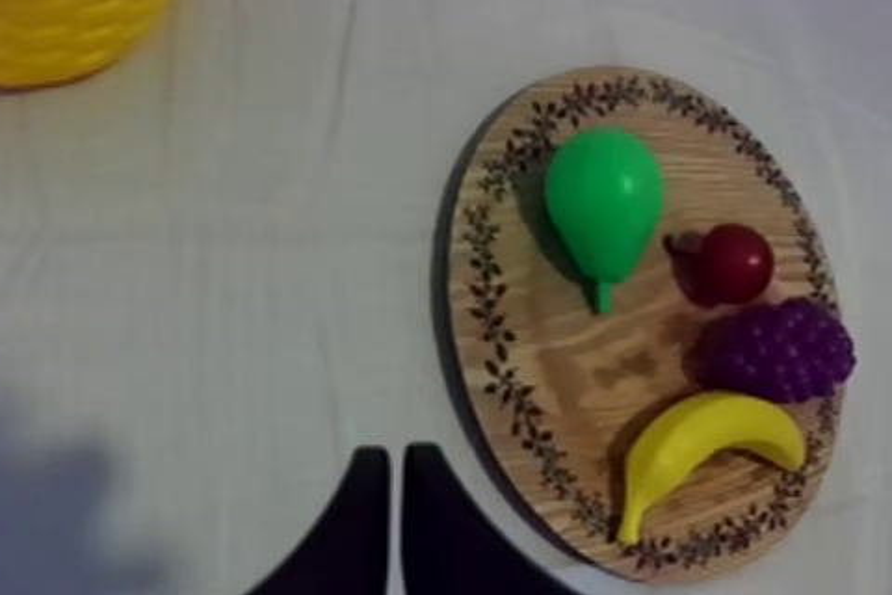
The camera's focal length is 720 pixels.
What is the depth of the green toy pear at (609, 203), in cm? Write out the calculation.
Real size ≈ 7.8 cm
Endpoints: (576, 134), (638, 261)
Size in pixels = √((638 - 576)² + (261 - 134)²) = 141 px
Distance from the camera = focal length × real size / size in pixels = 720 × 7.8 / 141 = 39.8 cm
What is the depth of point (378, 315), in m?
0.362
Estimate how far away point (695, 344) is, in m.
0.418
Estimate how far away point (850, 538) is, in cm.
42.6
